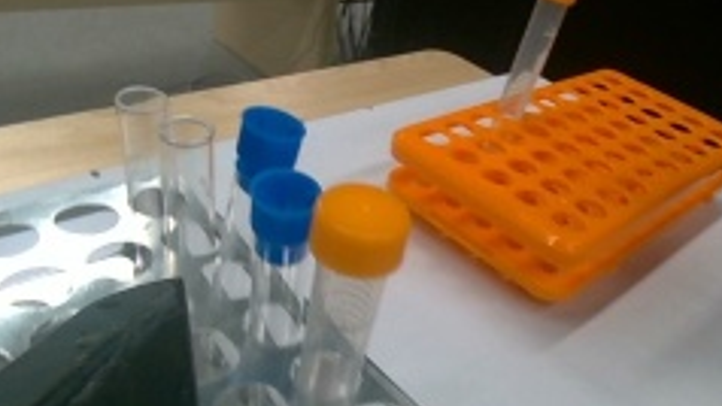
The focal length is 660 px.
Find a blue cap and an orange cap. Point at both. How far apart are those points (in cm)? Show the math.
Blue cap: pixel (271, 134), depth ≈ 16.3 cm
Orange cap: pixel (359, 231), depth ≈ 13.6 cm
Offset across the image ≈ 3.7 cm
Depth offset = 16.3 − 13.6 = 2.7 cm
Distance = √(offset across the image² + depth offset²) = √(3.7² + 2.7²) = 4.6 cm
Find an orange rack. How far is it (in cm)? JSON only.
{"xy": [553, 189], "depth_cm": 35.1}
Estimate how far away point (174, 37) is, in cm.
215.4
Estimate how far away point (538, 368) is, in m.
0.308
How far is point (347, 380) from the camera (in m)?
0.170
